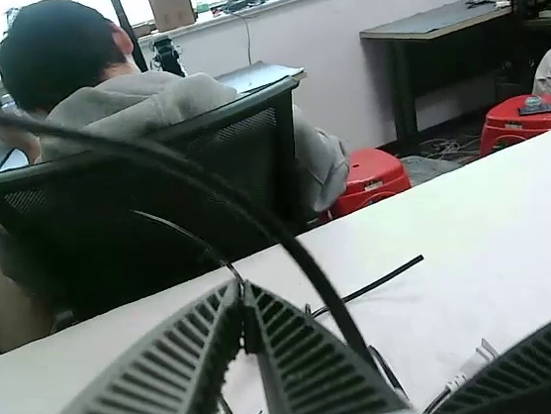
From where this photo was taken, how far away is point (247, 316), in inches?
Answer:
about 5 inches
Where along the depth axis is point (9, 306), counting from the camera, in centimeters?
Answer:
about 73 centimeters
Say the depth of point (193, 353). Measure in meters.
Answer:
about 0.10 meters
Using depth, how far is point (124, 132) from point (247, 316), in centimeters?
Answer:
about 48 centimeters
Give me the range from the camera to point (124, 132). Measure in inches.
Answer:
about 21 inches
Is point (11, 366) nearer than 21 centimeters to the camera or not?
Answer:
nope
